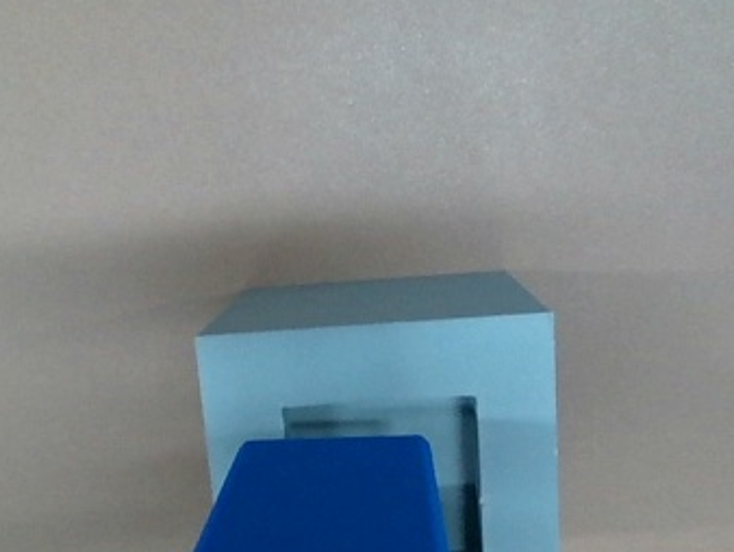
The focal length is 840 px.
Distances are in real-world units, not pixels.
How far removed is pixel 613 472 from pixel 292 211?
14.6 centimetres

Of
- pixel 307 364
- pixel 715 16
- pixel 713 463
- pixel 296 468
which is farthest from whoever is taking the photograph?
pixel 713 463

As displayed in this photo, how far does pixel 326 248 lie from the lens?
28.3cm

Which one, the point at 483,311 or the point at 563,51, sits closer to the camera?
the point at 483,311

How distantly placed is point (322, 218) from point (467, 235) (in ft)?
0.161

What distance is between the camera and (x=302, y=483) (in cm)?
17.6

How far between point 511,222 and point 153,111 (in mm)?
123

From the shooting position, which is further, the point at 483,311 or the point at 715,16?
the point at 715,16

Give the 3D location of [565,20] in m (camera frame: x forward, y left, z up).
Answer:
(0.273, -0.064, 0.082)

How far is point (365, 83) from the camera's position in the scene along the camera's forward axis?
10.86 inches

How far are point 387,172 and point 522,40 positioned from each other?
0.198ft

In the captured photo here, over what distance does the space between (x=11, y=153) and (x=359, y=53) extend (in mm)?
119

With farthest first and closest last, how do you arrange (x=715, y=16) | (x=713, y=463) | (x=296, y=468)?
1. (x=713, y=463)
2. (x=715, y=16)
3. (x=296, y=468)

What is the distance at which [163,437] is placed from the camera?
11.54 inches

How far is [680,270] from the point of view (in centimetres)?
28.3

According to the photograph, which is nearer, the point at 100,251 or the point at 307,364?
the point at 307,364

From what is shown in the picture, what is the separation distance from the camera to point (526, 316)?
20.2cm

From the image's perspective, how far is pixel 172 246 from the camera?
0.284 metres

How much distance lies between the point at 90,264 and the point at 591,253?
16.9cm

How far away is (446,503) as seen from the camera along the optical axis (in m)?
0.212

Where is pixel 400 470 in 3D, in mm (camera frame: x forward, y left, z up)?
(180, -7, -42)

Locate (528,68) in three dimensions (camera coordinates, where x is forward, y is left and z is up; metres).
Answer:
(0.275, -0.052, 0.067)

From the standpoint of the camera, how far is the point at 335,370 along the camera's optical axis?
0.677ft
